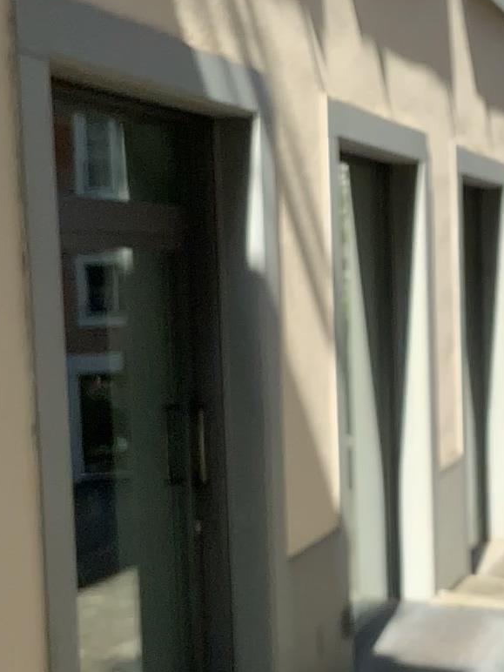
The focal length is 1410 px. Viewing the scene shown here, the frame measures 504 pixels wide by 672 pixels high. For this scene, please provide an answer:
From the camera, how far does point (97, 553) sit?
194 inches

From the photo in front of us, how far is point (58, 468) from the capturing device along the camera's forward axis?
3.98m

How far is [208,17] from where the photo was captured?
503cm

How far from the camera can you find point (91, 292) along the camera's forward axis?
4.87m

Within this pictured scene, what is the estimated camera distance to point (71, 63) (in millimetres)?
4100
